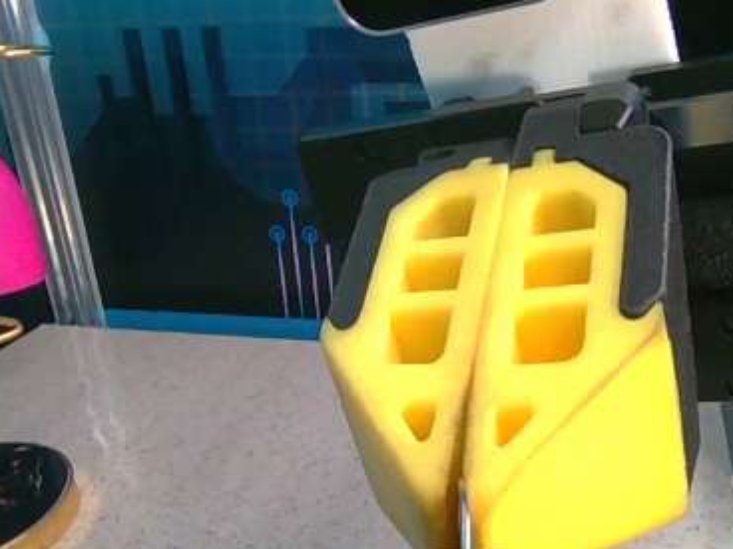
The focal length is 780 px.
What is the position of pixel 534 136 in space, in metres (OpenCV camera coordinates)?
(0.029, -0.023, 0.130)

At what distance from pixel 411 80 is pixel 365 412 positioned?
666 mm

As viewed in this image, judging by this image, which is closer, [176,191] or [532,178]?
[532,178]

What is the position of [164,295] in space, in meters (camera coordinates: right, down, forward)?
(-0.227, 0.025, 0.918)

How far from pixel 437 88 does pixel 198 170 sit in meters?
0.707

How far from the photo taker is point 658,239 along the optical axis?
103 mm

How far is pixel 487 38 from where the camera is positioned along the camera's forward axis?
157mm

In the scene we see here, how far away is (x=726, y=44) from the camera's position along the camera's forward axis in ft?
0.716

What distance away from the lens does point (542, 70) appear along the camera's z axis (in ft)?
0.514

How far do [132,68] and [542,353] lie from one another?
0.796 meters

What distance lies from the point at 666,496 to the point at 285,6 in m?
0.719

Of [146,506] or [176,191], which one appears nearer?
[146,506]

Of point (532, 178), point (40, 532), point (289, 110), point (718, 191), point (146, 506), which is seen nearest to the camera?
point (532, 178)

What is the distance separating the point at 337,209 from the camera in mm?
165

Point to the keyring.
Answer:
(467, 540)

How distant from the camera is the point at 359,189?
16.1 centimetres

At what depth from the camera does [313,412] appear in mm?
653

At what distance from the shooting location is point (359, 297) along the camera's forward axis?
0.390ft
